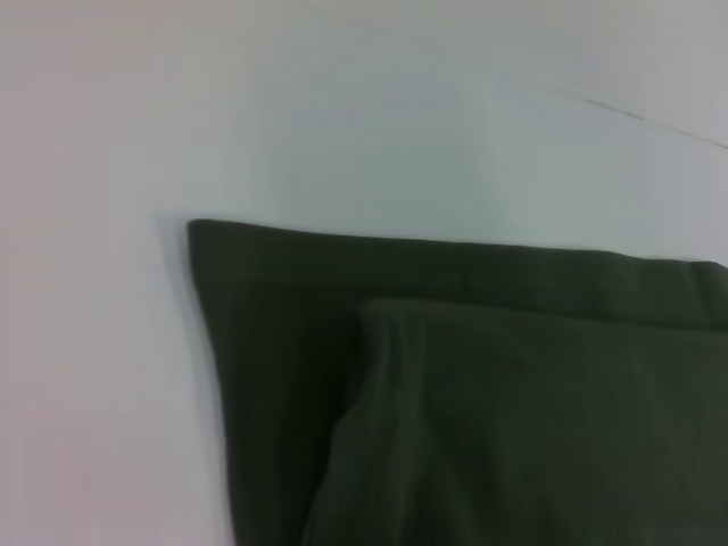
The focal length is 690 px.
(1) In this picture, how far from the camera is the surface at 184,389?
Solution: 196 mm.
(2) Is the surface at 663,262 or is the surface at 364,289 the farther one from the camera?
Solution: The surface at 663,262.
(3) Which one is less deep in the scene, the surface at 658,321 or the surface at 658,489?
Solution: The surface at 658,489.
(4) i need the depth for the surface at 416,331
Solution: 235 mm.
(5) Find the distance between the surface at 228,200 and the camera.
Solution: 231 mm.
